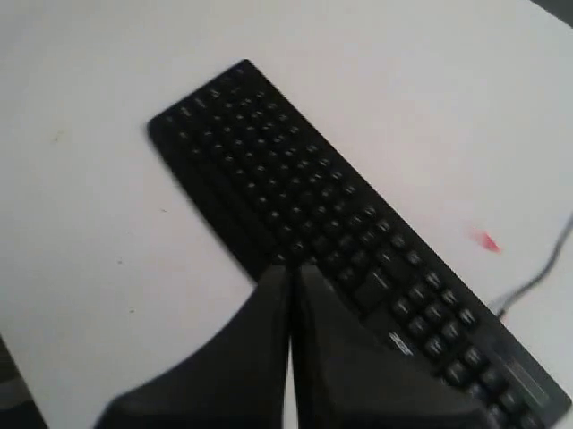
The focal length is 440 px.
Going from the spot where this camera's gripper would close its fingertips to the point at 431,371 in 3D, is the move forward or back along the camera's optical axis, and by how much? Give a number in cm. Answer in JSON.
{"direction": "forward", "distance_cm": 23.5}

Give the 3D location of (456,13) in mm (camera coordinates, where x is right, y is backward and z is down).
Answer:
(201, -527, -217)

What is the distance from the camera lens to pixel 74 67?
52.0 centimetres

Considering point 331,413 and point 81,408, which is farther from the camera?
point 81,408

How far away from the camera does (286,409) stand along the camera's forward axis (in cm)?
36.7

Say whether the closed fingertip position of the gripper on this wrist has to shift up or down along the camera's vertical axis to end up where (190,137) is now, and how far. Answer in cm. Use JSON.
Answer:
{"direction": "up", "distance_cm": 9.5}

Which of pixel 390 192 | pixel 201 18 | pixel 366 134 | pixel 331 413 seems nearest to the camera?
pixel 331 413

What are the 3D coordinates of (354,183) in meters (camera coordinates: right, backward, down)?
(0.065, -0.423, -0.012)

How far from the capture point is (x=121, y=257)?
16.70 inches

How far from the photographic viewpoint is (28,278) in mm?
419

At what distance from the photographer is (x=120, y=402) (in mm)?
53

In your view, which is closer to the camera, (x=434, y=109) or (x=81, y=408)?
(x=81, y=408)

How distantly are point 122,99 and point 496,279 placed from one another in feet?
1.401

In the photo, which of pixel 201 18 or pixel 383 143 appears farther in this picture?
pixel 201 18

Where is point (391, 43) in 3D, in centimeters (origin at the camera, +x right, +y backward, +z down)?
(12.3, -51.5, -17.8)

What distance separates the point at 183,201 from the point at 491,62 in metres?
0.371

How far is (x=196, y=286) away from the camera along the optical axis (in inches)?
16.17

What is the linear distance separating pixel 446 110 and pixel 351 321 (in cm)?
43.5

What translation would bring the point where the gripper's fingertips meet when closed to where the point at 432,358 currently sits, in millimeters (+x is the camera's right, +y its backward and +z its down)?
(117, -238, 97)

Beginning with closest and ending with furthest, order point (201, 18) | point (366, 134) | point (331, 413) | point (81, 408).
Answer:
point (331, 413) → point (81, 408) → point (366, 134) → point (201, 18)

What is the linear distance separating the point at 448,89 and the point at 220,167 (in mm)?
262

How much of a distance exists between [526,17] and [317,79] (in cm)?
25.9

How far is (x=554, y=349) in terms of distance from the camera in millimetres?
375

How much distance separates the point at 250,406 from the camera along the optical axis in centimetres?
5.3

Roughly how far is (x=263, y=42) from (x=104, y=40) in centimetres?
19.2

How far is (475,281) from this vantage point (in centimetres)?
40.1

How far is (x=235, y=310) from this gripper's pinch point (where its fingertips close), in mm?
293
